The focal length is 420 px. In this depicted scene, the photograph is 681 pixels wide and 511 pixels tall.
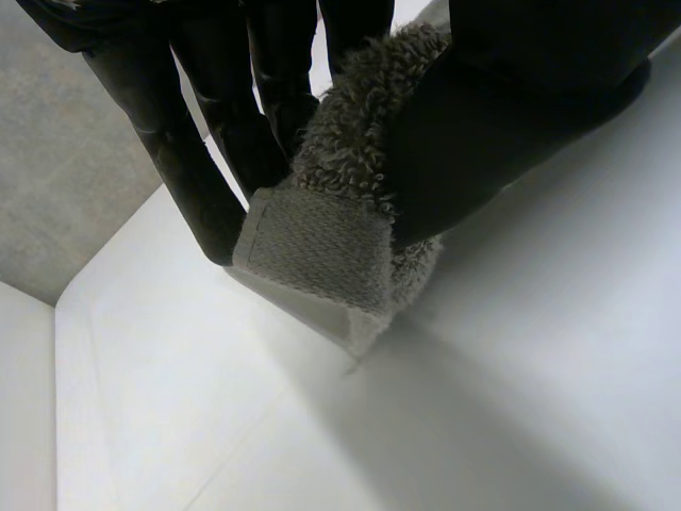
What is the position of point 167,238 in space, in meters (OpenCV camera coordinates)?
(-0.227, -0.026, 0.543)

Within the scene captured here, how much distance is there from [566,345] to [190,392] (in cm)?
27.2

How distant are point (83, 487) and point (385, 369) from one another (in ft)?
0.942

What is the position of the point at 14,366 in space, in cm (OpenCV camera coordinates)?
(-37.5, 12.3, 47.4)

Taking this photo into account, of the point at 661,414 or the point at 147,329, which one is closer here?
the point at 661,414

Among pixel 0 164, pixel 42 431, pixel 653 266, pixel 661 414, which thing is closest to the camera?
pixel 661 414

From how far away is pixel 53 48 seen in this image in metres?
0.564

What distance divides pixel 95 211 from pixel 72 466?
419 mm

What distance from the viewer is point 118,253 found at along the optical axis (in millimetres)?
620

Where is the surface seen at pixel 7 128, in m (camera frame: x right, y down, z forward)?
(-0.457, -0.179, 0.568)

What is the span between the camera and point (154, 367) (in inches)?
15.07

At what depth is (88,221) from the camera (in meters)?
0.659

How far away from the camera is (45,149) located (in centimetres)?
59.8

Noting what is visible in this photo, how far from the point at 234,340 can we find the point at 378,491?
17.8cm

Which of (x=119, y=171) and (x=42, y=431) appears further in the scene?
(x=119, y=171)

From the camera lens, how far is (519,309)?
0.220 m

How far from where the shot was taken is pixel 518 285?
0.228 m

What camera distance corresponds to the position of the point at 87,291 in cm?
60.3

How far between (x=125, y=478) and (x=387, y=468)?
0.226 meters

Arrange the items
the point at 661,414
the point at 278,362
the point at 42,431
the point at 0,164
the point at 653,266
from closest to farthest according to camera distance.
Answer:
the point at 661,414
the point at 653,266
the point at 278,362
the point at 42,431
the point at 0,164

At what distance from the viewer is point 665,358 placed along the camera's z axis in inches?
6.82

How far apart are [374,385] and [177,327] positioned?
0.792ft
